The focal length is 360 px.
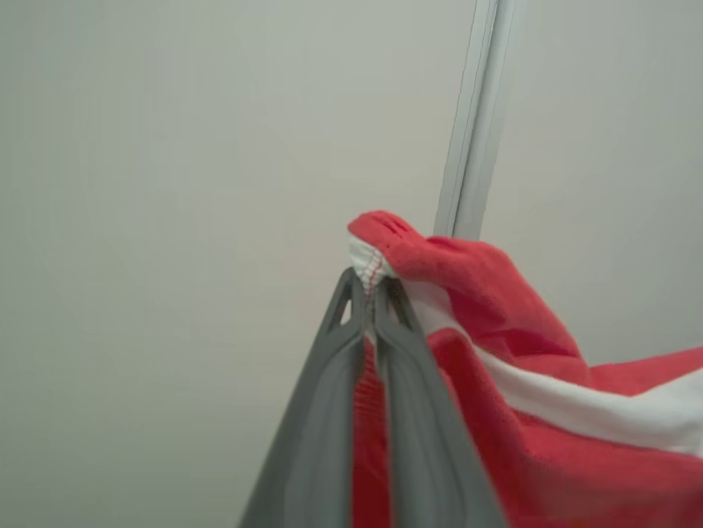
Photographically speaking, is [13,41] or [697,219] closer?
[13,41]

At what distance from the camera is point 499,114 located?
1.504ft

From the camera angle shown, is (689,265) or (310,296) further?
(689,265)

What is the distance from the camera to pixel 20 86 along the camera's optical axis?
1.200ft

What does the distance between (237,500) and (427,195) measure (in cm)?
46.9

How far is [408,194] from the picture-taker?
456mm

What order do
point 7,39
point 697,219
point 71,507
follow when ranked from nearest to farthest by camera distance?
point 7,39 → point 71,507 → point 697,219

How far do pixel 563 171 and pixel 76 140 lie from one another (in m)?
0.60

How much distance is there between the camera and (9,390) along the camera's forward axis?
0.42m

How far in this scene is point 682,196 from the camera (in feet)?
1.72

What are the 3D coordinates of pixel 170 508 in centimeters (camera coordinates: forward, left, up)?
(47.4, 23.0, -31.2)

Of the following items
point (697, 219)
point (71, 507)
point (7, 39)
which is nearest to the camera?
point (7, 39)

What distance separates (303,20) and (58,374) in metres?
0.49

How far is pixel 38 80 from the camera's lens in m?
0.37

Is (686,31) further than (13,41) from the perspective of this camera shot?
Yes

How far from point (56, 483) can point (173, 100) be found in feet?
1.56

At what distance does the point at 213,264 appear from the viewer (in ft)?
1.42

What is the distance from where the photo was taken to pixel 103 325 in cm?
42.8

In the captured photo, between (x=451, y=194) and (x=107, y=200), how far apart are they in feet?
1.33

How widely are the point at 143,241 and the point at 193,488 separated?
31.9 cm

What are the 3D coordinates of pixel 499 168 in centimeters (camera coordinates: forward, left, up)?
(47.5, -20.3, 13.2)

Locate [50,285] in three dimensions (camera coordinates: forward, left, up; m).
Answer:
(0.413, 0.333, -0.024)

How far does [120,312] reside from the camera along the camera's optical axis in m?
0.43
